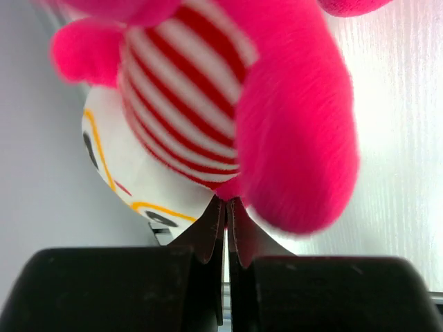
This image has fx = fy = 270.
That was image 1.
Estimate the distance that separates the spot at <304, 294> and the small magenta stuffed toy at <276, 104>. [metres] 0.052
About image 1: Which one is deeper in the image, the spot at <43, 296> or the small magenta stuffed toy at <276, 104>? small magenta stuffed toy at <276, 104>
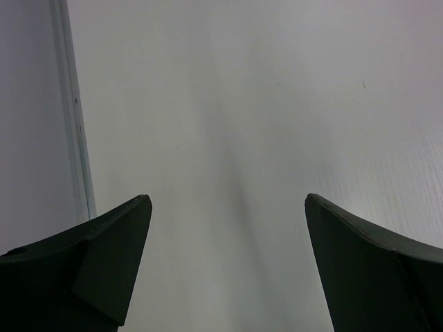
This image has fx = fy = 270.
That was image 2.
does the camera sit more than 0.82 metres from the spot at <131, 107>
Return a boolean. False
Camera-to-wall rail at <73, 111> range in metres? 0.402
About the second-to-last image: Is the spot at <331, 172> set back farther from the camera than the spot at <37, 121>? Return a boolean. False
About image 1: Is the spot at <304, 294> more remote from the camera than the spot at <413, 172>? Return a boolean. False
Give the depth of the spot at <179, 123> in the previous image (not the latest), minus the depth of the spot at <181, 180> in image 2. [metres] -0.219
